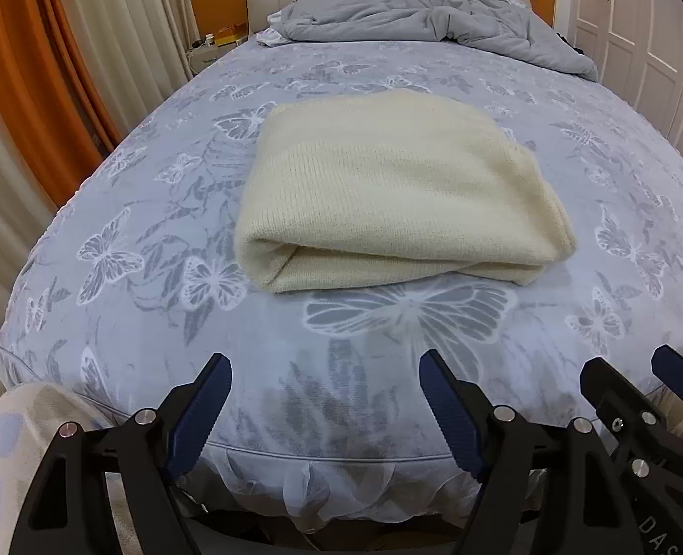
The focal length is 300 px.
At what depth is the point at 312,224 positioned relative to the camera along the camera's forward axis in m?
0.174

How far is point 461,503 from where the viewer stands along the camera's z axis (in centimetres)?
17.2

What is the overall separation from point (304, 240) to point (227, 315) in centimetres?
9.4

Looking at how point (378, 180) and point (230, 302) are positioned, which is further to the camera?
point (230, 302)

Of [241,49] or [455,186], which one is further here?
[241,49]

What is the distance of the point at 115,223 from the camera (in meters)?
0.303

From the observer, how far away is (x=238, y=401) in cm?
18.5

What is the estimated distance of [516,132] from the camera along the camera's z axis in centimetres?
37.7

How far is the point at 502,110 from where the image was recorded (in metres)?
0.431

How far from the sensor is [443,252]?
18.6cm

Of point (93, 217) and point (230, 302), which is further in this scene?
point (93, 217)

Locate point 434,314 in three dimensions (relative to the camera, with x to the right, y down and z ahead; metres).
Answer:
(0.068, 0.027, 0.211)

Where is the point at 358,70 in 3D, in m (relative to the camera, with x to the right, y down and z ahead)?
(0.046, -0.473, 0.572)

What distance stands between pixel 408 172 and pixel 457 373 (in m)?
0.143

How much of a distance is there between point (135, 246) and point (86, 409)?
18.5cm

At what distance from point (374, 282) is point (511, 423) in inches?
5.95

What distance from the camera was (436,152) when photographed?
0.671 ft

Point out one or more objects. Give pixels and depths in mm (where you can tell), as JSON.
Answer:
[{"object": "thick rectangle", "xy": [392, 190], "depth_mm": 192}, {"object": "rumpled grey duvet", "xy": [422, 20]}]
